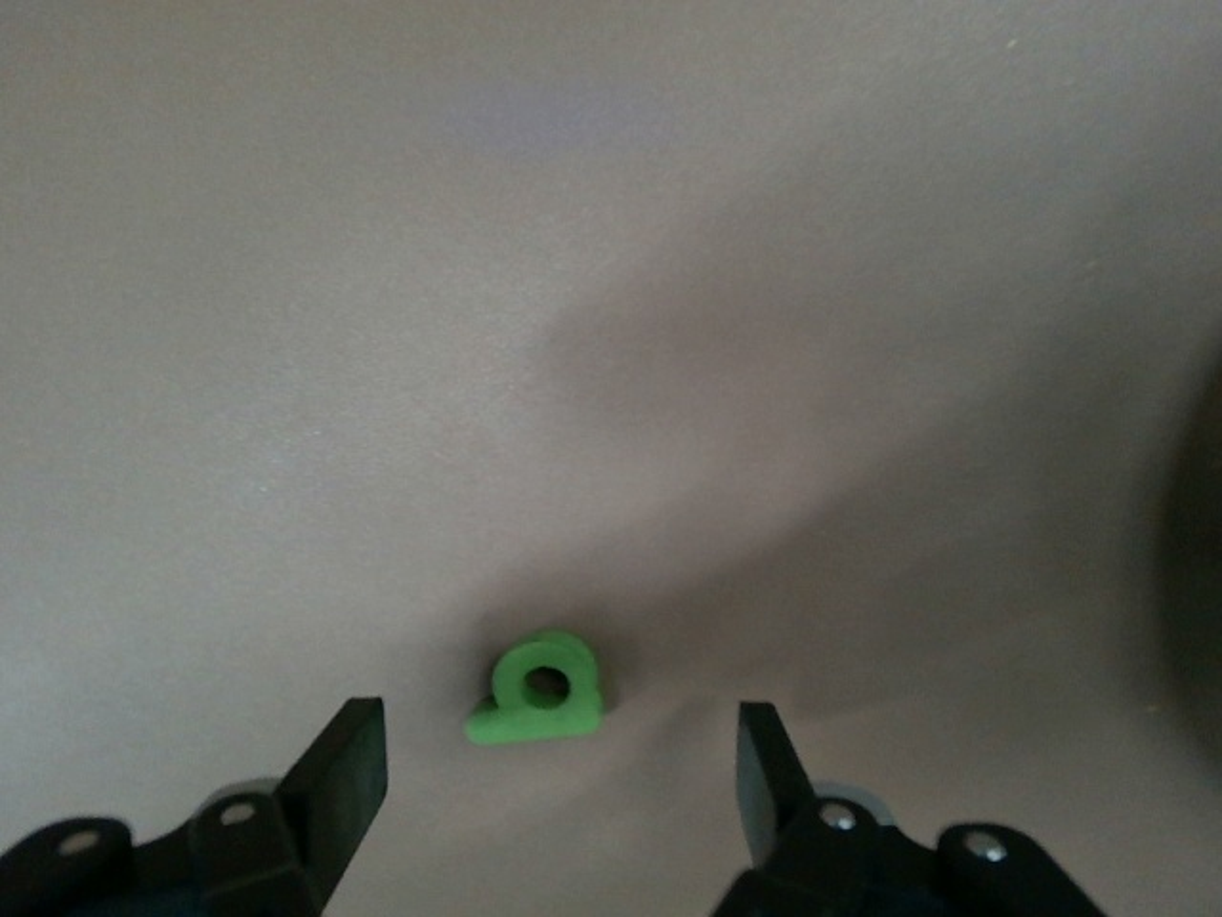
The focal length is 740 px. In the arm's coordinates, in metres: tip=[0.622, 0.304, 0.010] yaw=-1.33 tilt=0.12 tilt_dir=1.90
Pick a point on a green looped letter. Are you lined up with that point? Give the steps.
Green looped letter: pixel (539, 694)
Spot straight below the gripper: (572, 715)
Error right in the picture ≈ -0.009 m
Error up in the picture ≈ 0.002 m
Picture right, in the arm's axes = (cos(yaw), sin(yaw)) = (cos(-1.33), sin(-1.33)) = (0.238, -0.971)
Picture up, in the arm's axes = (-sin(yaw), cos(yaw)) = (0.971, 0.238)
Move = error right × picture right + error up × picture up = -0.009 × (0.238, -0.971) + 0.002 × (0.971, 0.238) = (0.000, 0.009) m
Goal = tip + move = (0.622, 0.304) + (0.000, 0.009) = (0.622, 0.313) m
Length of the move = √(0.000² + 0.009²) = 0.009 m
Lined up (within 0.02 m)? 0.009 < 0.02, so yes
